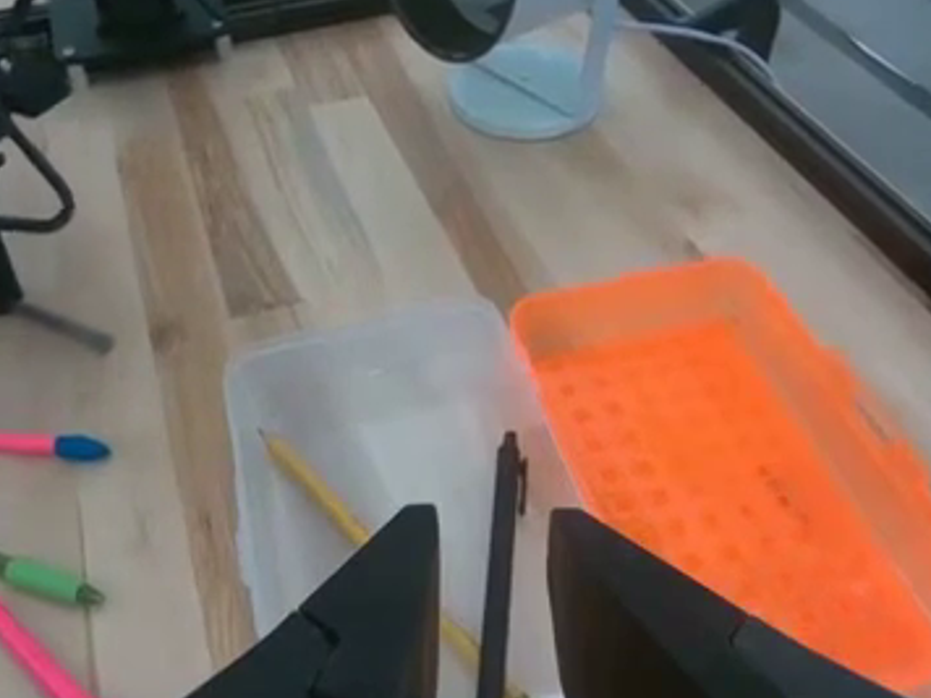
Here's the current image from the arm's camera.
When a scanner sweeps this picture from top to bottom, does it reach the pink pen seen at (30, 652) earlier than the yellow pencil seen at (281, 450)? no
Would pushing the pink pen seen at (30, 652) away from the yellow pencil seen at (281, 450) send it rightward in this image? no
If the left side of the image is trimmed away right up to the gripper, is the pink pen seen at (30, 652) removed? yes
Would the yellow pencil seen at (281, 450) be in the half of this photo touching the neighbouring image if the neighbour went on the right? no
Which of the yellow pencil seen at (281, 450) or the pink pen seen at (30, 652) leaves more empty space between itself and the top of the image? the pink pen
